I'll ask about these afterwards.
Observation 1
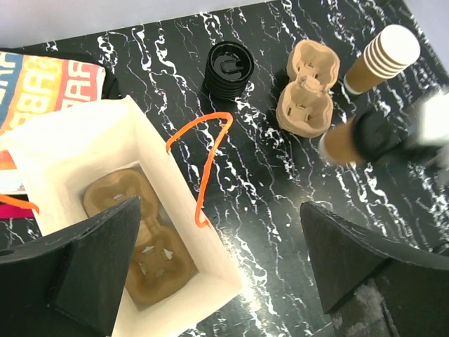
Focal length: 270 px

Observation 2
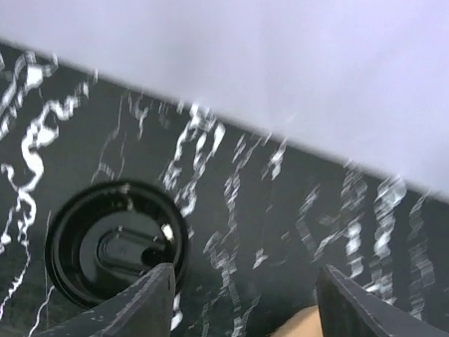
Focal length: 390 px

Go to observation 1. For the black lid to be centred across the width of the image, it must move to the left.
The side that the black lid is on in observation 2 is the left.
